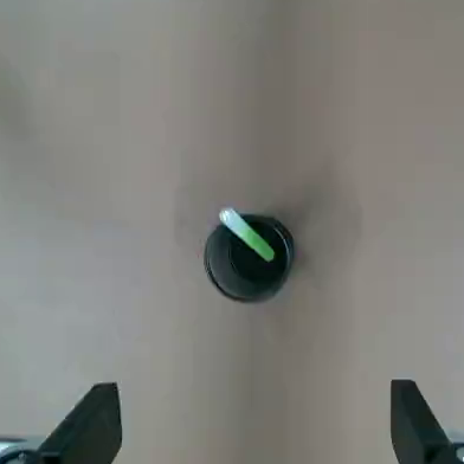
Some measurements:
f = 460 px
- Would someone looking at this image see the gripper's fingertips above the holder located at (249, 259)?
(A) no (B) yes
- A
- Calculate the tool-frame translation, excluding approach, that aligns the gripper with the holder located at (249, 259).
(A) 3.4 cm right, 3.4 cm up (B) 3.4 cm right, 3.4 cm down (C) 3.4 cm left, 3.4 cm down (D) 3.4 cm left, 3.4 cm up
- C
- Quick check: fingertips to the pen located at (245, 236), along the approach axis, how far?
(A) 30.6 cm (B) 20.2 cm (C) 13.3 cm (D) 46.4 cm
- A
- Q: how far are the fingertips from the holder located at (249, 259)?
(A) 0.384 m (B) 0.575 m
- A
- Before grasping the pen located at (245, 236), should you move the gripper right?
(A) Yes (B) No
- B
